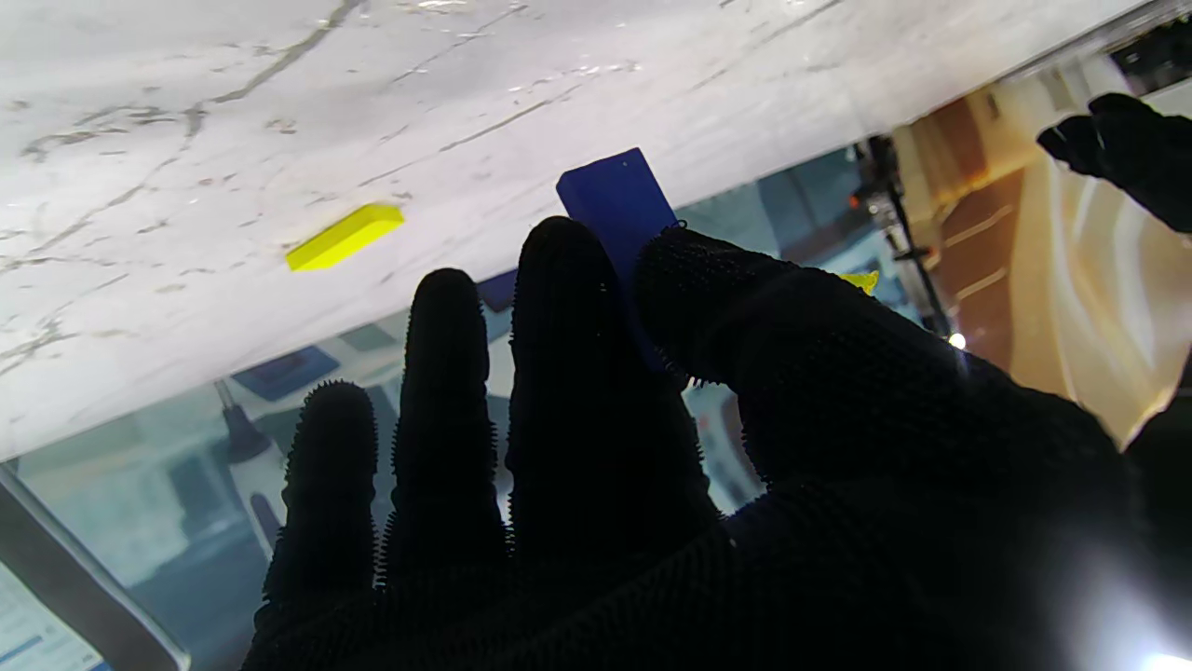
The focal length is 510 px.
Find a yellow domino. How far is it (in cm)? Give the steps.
Pixel: (374, 220)
Endpoints: (292, 269), (396, 207)
Apparent size = √((396 - 292)² + (269 - 207)²) = 121 px
Actual size ≈ 4.7 cm
Distance = focal length × actual size / apparent size = 510 × 4.7 / 121 = 19.8 cm
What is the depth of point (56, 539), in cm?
43.9
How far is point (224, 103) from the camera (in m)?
0.098
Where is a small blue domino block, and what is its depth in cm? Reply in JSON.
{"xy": [602, 208], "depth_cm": 11.0}
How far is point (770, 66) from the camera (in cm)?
22.0
